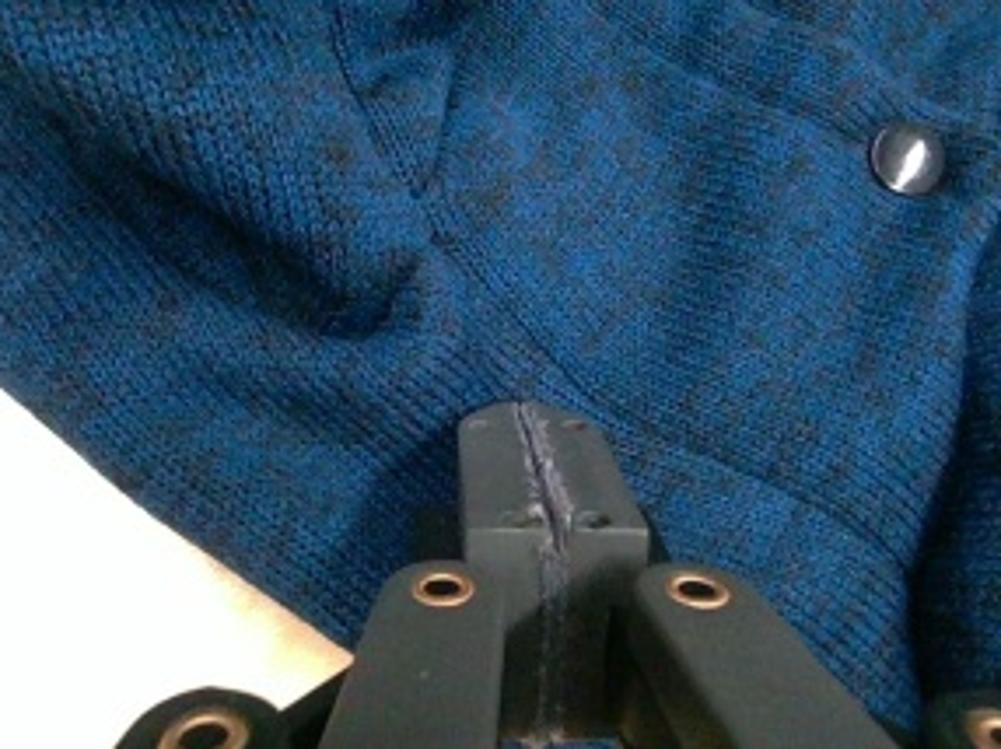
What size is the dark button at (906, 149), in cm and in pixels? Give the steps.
Actual size ≈ 1.3 cm
Edge pixels: (906, 124), (906, 194)
Apparent size = 194 − 124 = 70 px
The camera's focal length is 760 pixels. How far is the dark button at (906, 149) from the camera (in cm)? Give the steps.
Depth = focal length × actual size ÷ apparent size = 760 × 1.3 ÷ 70 = 14.1 cm
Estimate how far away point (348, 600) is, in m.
0.097
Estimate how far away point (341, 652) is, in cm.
10.2
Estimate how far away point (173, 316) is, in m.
0.116
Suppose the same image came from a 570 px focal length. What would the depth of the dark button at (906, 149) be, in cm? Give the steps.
Depth = focal length × actual size ÷ apparent size = 570 × 1.3 ÷ 70 = 10.6 cm
